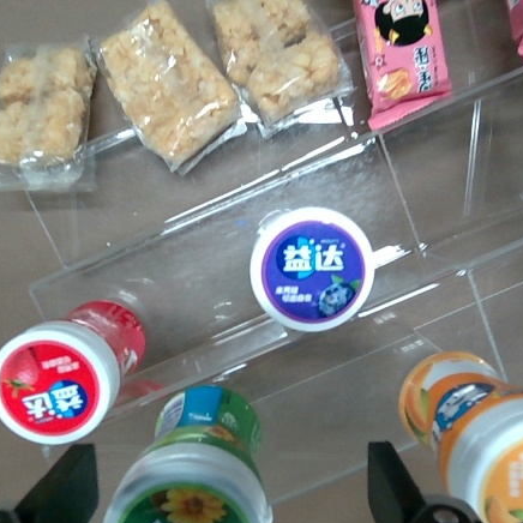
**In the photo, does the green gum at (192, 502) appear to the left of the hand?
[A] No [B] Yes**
[B]

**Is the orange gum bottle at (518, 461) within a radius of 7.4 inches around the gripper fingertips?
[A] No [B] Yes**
[B]

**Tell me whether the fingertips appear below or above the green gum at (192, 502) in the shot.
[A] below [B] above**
[B]

